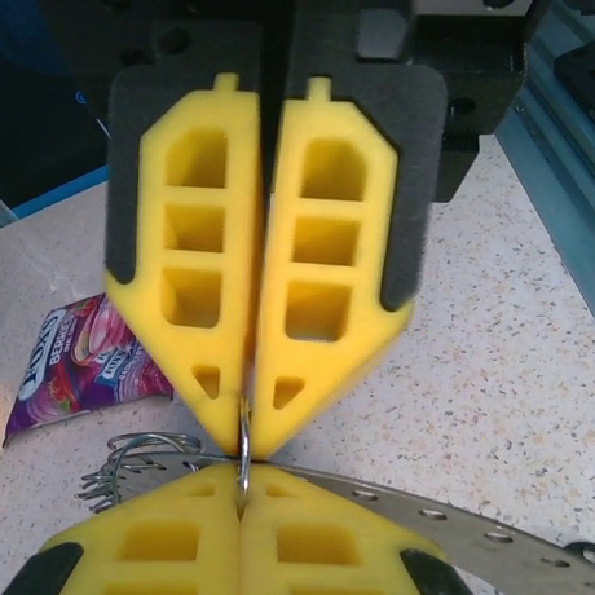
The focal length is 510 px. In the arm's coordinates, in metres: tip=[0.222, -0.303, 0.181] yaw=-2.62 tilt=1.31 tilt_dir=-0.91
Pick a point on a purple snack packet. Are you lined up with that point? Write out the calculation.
Purple snack packet: pixel (88, 365)
Spot straight below the gripper: (240, 494)
Gap right in the image: about -0.195 m
Gap up in the image: about 0.198 m
Image right, in the arm's axes = (cos(yaw), sin(yaw)) = (cos(-2.62), sin(-2.62)) = (-0.867, -0.498)
Image up, in the arm's axes = (-sin(yaw), cos(yaw)) = (0.498, -0.867)
Move = gap right * image right + gap up * image up = -0.195 * (-0.867, -0.498) + 0.198 * (0.498, -0.867) = (0.268, -0.075) m
Target = tip + move = (0.222, -0.303) + (0.268, -0.075) = (0.490, -0.378) m
Distance to move = sqrt(0.268^2 + (-0.075)^2) = 0.278 m
Lined up (within 0.02 m)? 0.278 >= 0.02, so no
